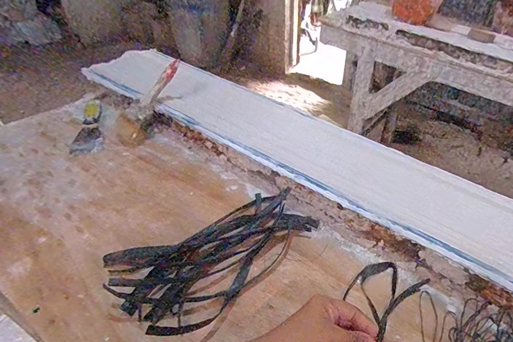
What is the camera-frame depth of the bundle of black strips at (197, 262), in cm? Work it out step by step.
Edge pixels: (119, 307), (318, 227)
Physical size across the line of sight ~ 31.8 cm
Size in the image = sqrt((318 - 119)**2 + (307 - 227)**2) = 214 px
Focal length ~ 330 px
Distance from the camera = focal length * physical size / size in the image = 330 * 31.8 / 214 = 49.0 cm
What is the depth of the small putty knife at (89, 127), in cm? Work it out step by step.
Edge pixels: (97, 99), (77, 154)
Physical size across the line of sight ~ 12.7 cm
Size in the image = sqrt((97 - 77)**2 + (154 - 99)**2) = 59 px
Distance from the camera = focal length * physical size / size in the image = 330 * 12.7 / 59 = 71.0 cm
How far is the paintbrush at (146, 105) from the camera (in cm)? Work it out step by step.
Edge pixels: (174, 58), (132, 145)
Physical size across the line of sight ~ 20.4 cm
Size in the image = sqrt((174 - 132)**2 + (145 - 58)**2) = 97 px
Distance from the camera = focal length * physical size / size in the image = 330 * 20.4 / 97 = 69.4 cm
